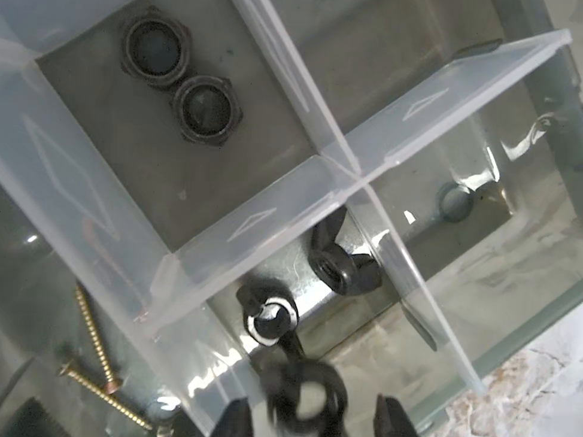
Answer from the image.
width of the small black nut at (206, 105)?
Options: 2.0cm | 4.3cm
2.0cm
Based on this photo, what's the distance between the thin brass screw at (70, 372) and the small black nut at (206, 105)?
Options: 22.3cm | 10.4cm
10.4cm
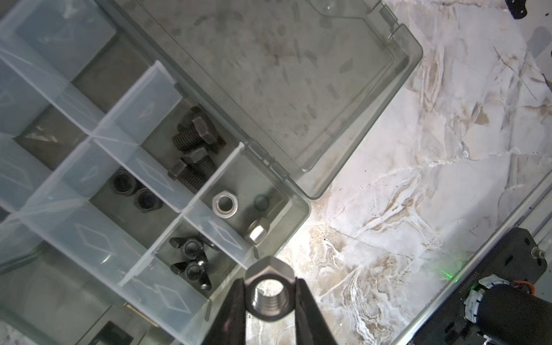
width of the shiny silver hex nut at (269, 308)?
Options: 3.7cm | 5.9cm | 2.3cm | 9.5cm
2.3cm
